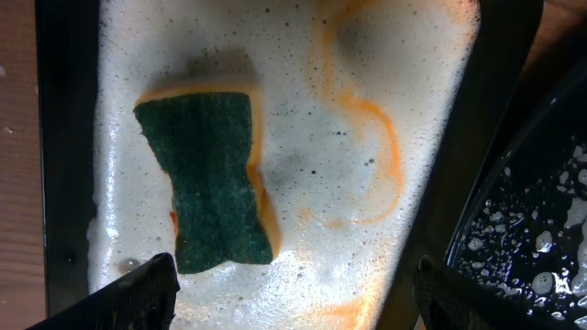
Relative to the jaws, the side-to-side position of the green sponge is 3.8 cm to the left.
